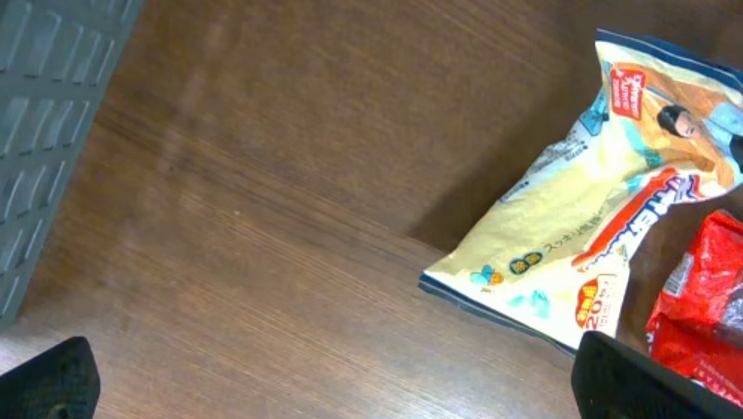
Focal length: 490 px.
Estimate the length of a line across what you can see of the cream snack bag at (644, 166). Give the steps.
Actual size ≈ 17.6 cm
Opposite edges: (526, 329), (717, 67)
Apparent size = √((717 − 526)² + (329 − 67)²) = 324 px
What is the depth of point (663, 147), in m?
0.248
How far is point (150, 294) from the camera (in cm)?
32.6
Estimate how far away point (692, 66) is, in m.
0.250
